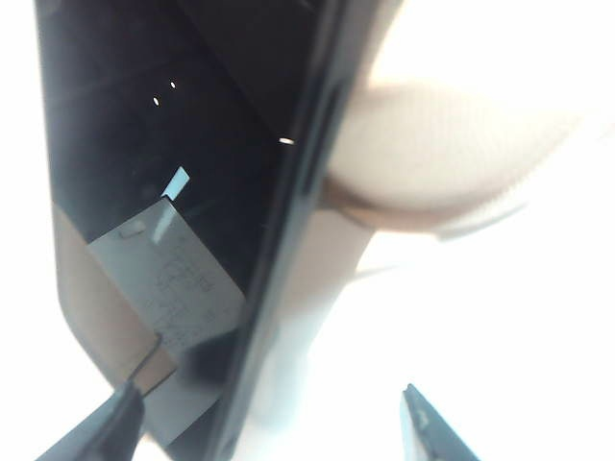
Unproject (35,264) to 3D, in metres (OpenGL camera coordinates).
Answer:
(-0.126, -0.016, -0.198)

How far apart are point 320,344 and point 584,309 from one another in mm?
67

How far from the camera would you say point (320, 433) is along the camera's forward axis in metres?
0.13

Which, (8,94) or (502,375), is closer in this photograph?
(502,375)

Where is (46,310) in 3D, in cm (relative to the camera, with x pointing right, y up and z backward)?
(-11.7, -3.6, -19.4)

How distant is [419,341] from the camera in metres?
0.11

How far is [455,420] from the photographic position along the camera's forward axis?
10.9 centimetres

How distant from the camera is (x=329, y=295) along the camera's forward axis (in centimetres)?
12.6

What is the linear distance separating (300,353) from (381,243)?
42 millimetres

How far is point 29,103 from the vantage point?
0.665 feet

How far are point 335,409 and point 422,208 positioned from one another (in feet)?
0.20

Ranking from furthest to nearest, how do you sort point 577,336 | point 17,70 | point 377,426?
1. point 17,70
2. point 377,426
3. point 577,336

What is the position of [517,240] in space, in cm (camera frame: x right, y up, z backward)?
(4.7, -0.3, -10.2)

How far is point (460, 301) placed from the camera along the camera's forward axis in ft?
0.35

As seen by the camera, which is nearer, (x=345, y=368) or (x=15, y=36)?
(x=345, y=368)

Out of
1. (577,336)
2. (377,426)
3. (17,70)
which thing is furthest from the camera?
(17,70)

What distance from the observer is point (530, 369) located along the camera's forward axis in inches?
3.96

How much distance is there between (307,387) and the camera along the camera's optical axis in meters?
0.13

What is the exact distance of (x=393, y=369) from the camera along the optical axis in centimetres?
11.6

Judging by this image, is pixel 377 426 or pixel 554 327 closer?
pixel 554 327

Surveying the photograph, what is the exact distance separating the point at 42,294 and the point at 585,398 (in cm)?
20.5

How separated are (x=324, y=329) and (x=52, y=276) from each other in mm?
134
